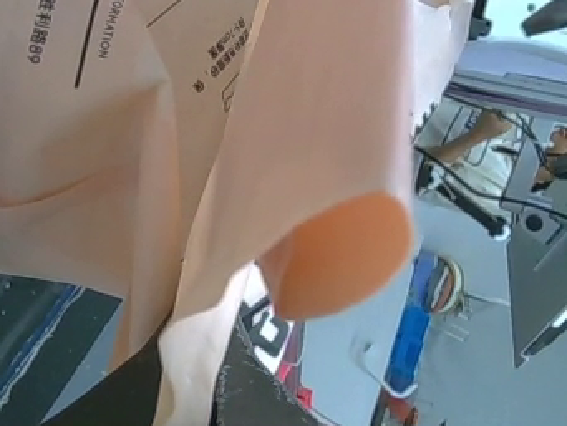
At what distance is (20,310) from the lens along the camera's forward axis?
0.930 ft

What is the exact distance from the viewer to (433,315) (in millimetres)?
3129

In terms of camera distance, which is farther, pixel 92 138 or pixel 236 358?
pixel 92 138

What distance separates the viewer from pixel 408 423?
106.47 inches

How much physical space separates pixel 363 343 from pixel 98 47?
2803 millimetres

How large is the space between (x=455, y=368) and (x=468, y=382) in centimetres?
8.1

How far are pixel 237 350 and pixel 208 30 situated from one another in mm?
89

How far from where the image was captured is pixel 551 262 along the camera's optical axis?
88.1cm

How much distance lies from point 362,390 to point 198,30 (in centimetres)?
268.4

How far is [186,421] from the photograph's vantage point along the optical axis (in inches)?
3.06

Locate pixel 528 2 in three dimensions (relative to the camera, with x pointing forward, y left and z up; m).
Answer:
(0.485, -0.181, 0.156)

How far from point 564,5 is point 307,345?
2.712 metres

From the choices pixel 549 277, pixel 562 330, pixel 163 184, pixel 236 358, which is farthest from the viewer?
pixel 549 277

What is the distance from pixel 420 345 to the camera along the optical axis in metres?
2.877

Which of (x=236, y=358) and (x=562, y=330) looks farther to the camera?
(x=562, y=330)

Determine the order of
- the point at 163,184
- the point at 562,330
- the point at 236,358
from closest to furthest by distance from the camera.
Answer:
1. the point at 236,358
2. the point at 163,184
3. the point at 562,330

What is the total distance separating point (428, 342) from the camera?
3147 mm

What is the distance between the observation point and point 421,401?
2.949 m

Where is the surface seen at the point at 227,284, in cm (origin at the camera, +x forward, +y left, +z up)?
(8.6, 0.7, -0.9)

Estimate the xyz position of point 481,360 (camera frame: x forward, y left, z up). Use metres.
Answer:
(3.102, -0.926, -0.692)

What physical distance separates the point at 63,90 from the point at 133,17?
2.3 centimetres

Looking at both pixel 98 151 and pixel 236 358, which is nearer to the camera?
pixel 236 358

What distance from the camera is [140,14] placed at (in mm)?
144
